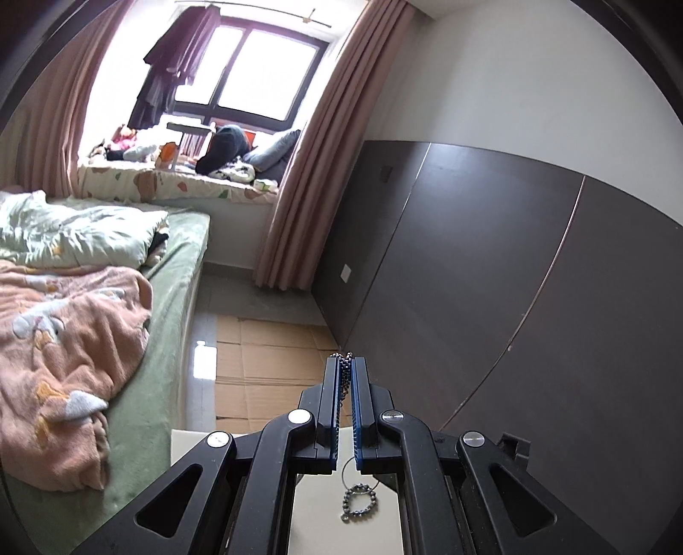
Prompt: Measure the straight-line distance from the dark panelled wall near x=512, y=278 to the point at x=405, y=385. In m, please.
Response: 0.574 meters

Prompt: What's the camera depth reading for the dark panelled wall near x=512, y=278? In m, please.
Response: 0.644 meters

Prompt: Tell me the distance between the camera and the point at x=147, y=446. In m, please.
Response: 0.281 meters

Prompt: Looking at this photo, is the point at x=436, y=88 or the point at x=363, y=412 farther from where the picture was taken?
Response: the point at x=436, y=88

